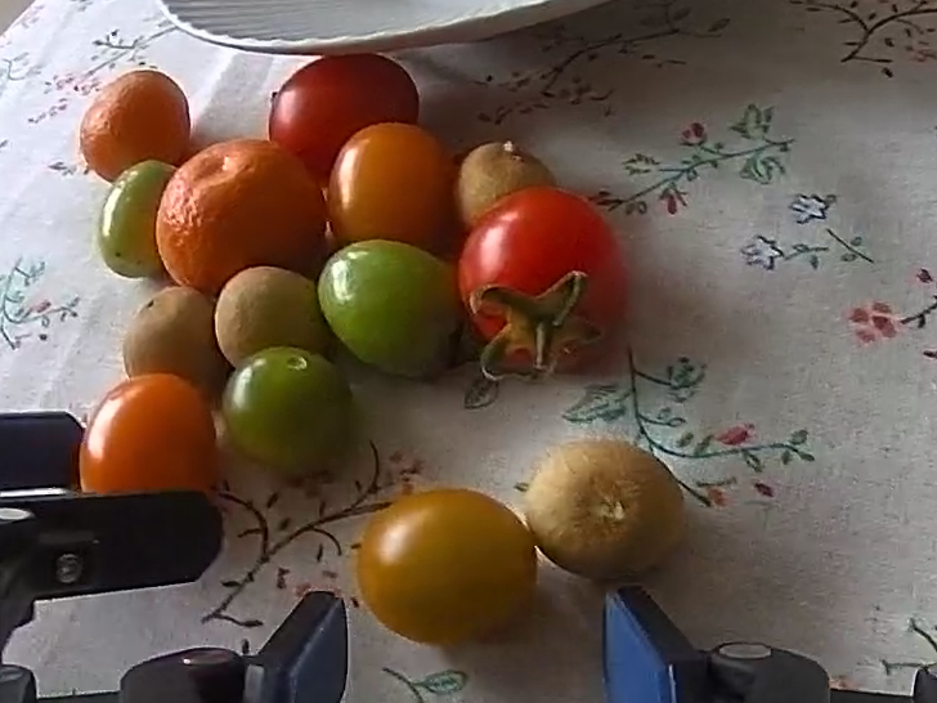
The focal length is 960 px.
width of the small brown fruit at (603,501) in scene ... 27 mm.
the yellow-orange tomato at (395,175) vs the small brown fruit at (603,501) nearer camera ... The small brown fruit.
